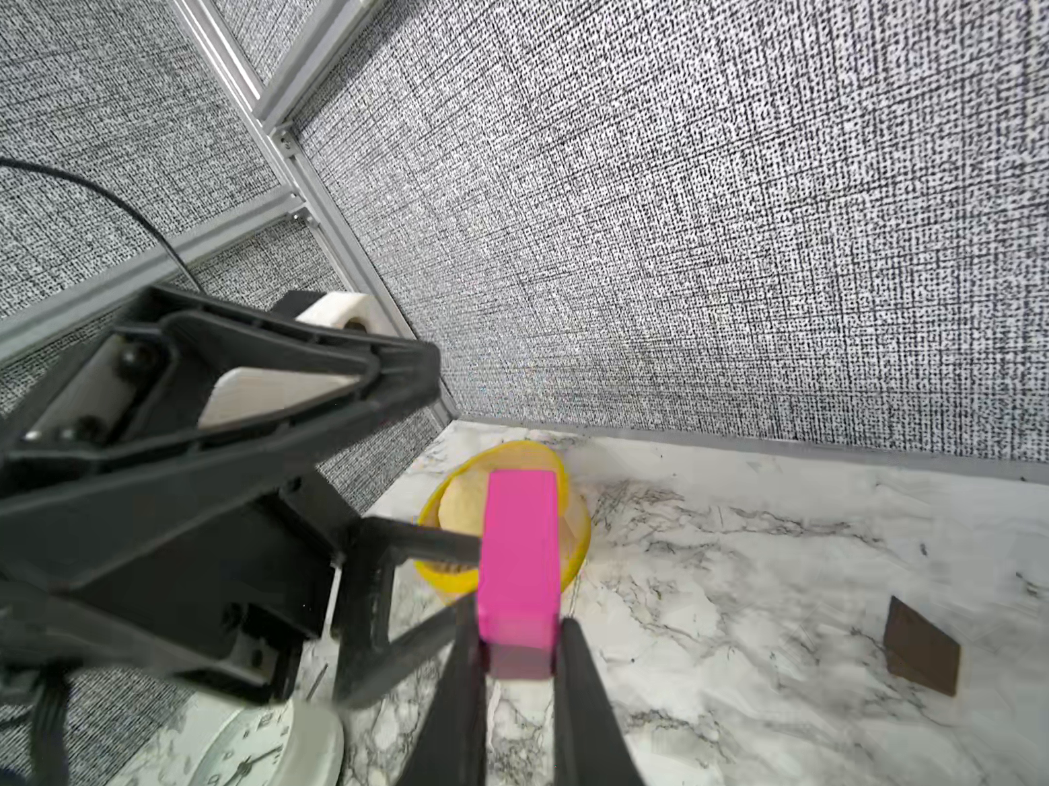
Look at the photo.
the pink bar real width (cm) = 1.5
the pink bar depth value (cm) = 8.5
